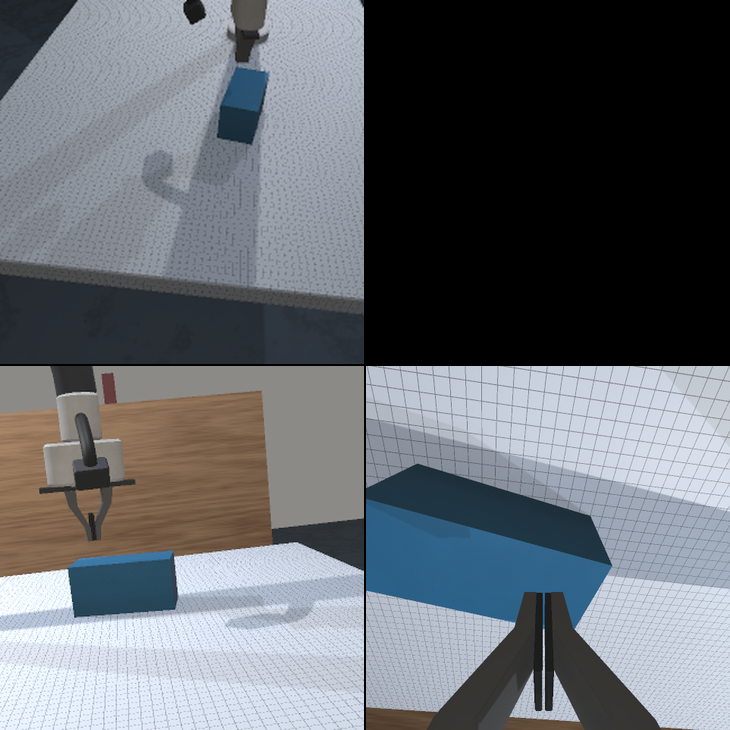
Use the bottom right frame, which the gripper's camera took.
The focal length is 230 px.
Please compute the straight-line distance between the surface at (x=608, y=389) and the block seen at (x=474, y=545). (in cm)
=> In the real scene, the surface at (x=608, y=389) and the block seen at (x=474, y=545) are separated by 11.1 cm, point to point.
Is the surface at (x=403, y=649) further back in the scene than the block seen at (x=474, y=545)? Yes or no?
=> Yes
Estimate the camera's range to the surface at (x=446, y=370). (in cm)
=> Along the camera's viewing axis, the surface at (x=446, y=370) is 12.1 cm out.
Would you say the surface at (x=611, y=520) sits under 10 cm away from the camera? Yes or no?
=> No
